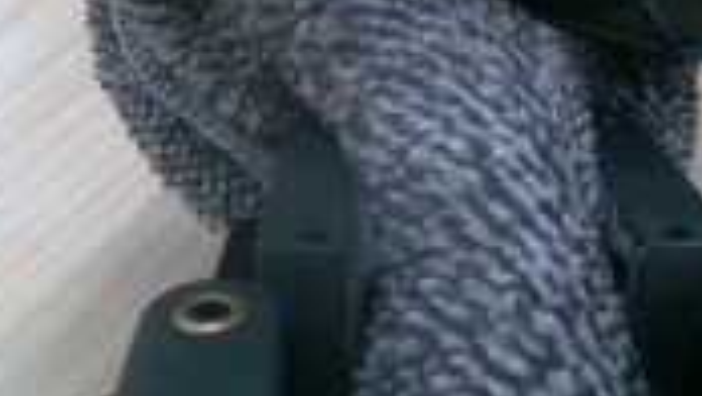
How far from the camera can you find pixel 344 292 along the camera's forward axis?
2.62 inches

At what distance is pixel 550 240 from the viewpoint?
0.216ft

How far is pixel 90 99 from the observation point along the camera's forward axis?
200 mm

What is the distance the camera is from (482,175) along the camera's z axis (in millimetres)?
68

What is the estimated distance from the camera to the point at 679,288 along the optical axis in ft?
0.224

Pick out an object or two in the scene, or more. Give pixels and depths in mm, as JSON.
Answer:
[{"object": "rolled grey cloth", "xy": [470, 301], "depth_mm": 63}]

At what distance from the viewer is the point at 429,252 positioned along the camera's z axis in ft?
0.218

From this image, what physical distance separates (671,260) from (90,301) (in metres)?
0.129

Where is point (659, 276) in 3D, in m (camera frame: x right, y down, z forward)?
(0.024, 0.006, 0.068)

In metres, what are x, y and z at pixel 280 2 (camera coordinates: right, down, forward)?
(-0.007, -0.019, 0.082)

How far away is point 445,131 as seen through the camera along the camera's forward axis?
7.0cm

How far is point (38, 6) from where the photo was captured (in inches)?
8.47
